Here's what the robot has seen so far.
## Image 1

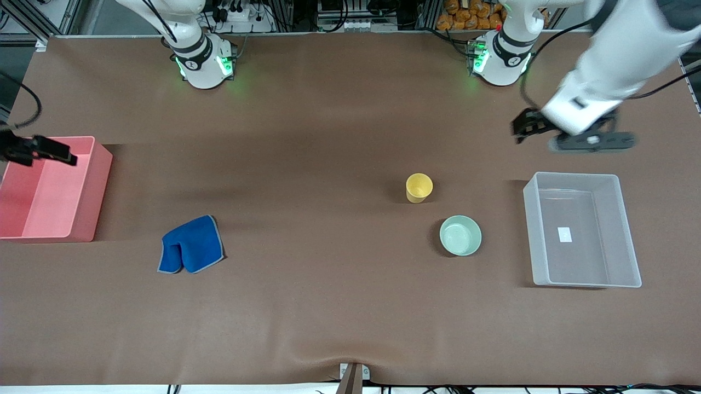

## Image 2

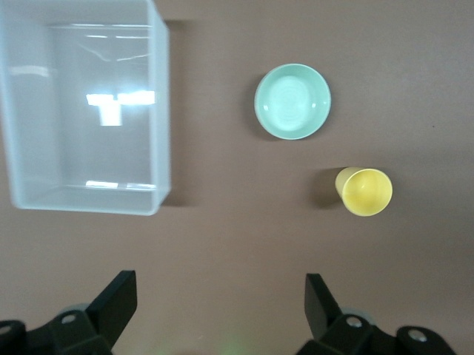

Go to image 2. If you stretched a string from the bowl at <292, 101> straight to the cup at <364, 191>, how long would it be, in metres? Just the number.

0.199

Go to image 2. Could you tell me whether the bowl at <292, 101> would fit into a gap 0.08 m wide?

nope

